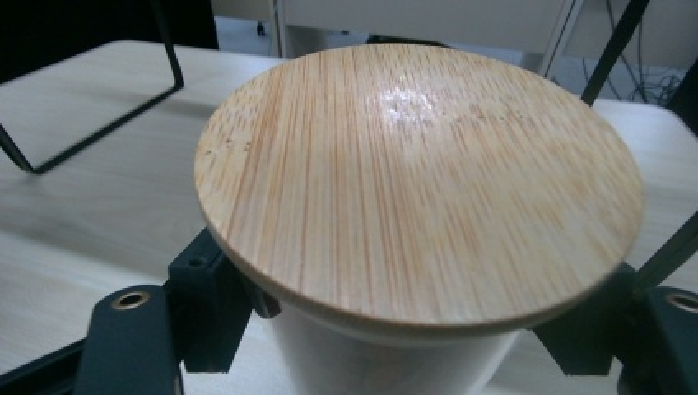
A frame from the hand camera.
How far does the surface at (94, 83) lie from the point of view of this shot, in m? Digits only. 0.601
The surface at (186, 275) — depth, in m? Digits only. 0.072
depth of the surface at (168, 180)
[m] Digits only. 0.408
